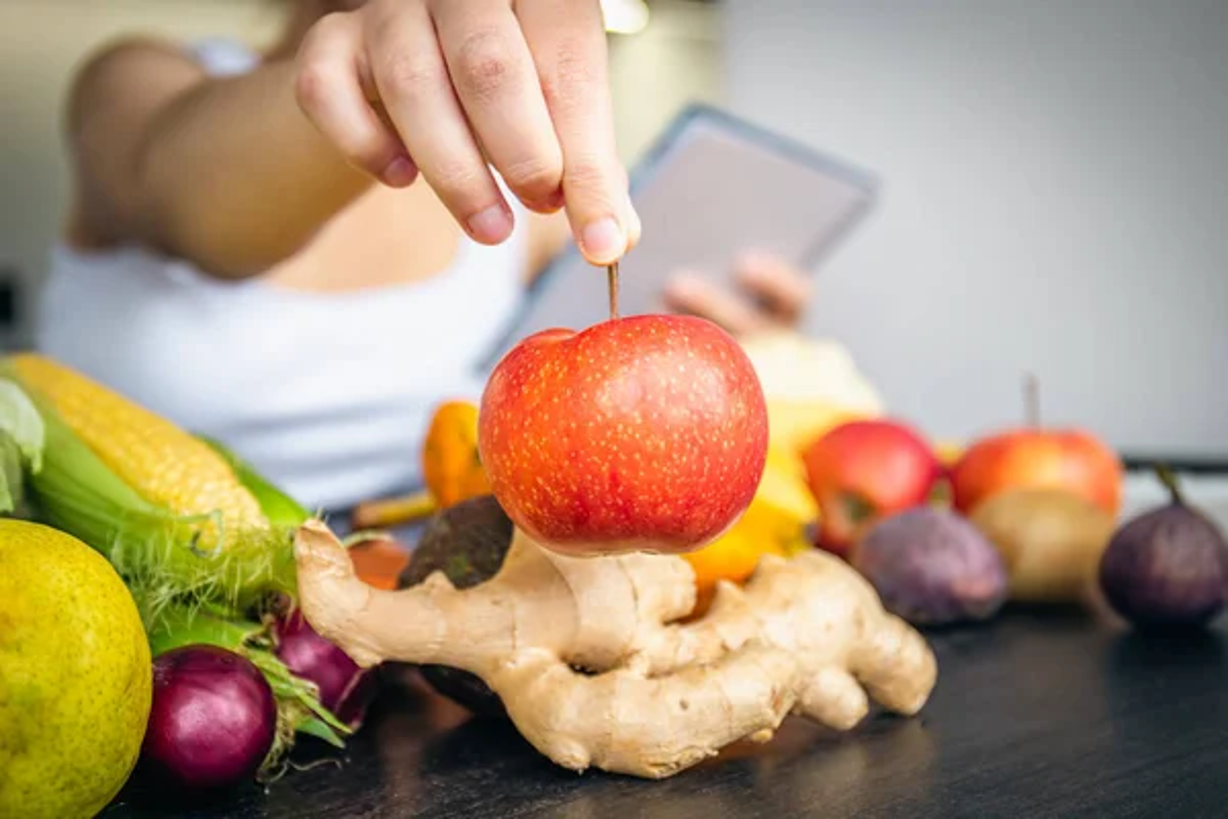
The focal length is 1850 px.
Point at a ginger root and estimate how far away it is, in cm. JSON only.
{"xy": [633, 650], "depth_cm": 52.2}
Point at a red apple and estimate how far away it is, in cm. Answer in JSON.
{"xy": [625, 435], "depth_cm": 46.7}
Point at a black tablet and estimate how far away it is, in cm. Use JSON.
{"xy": [705, 220], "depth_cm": 99.6}
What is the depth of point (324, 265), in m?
1.063
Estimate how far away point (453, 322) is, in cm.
109.8
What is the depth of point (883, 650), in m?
0.550
